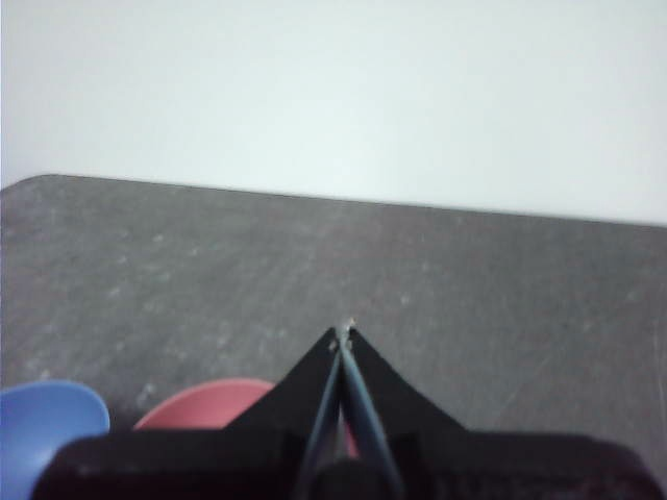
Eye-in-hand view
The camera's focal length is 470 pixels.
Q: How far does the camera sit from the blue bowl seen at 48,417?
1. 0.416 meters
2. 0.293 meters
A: 1. 0.416 meters
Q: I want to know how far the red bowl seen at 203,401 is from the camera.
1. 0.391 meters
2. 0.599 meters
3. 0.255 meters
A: 1. 0.391 meters
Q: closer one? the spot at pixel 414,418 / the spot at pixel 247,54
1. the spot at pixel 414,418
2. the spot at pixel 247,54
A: 1. the spot at pixel 414,418
